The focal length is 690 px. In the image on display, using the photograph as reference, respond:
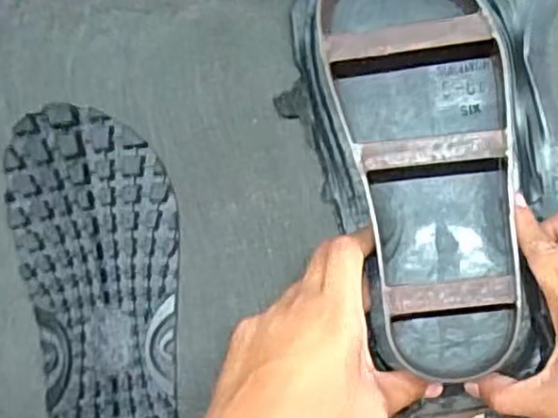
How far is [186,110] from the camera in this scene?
18.90 inches

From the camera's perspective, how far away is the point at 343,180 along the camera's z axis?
17.77 inches

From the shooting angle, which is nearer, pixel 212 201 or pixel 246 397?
pixel 246 397

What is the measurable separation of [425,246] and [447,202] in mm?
31

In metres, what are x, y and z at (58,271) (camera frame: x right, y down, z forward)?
(-0.133, 0.040, 0.479)

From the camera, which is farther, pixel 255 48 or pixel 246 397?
pixel 255 48

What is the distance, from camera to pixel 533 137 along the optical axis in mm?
427

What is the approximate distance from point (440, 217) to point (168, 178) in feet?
0.58

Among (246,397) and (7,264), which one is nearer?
(246,397)

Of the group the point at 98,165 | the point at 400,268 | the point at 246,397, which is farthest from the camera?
the point at 98,165

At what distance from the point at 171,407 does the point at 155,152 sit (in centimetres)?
16.3

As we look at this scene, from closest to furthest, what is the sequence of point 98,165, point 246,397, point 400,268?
point 246,397 → point 400,268 → point 98,165

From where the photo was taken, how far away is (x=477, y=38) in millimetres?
399

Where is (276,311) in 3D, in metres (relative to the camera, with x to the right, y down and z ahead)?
(0.001, 0.058, 0.404)

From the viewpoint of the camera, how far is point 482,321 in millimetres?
420

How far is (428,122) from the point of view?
43.9 cm

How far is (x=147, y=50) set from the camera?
0.49 metres

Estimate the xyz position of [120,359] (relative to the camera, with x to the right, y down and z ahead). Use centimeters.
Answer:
(-9.5, 9.5, 46.8)

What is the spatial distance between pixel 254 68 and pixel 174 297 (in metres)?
0.16

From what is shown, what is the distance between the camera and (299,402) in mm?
366

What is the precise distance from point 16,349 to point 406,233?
25.7 cm

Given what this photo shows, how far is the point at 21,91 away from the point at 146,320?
0.554 ft

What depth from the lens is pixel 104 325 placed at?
1.552ft
